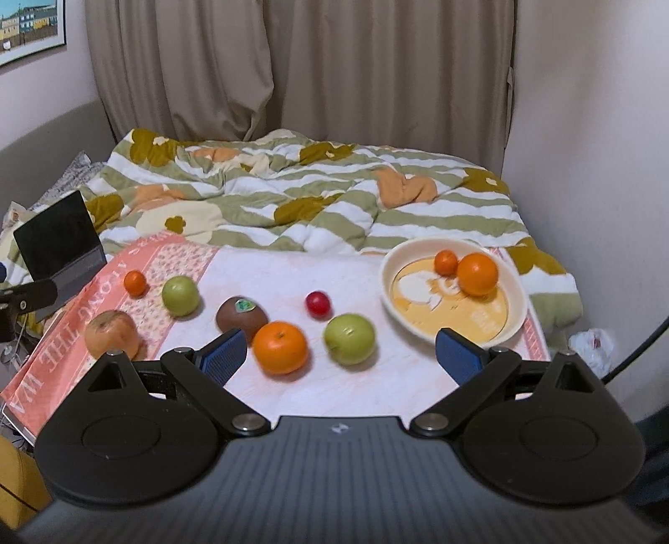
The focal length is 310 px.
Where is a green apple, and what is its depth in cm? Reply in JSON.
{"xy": [349, 339], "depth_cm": 30.1}
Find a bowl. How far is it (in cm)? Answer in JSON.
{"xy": [518, 293], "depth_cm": 36.3}
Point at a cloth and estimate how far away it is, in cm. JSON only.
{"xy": [292, 268], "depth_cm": 44.2}
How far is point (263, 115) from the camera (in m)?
1.344
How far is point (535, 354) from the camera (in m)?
0.310
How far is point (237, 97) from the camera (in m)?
1.217
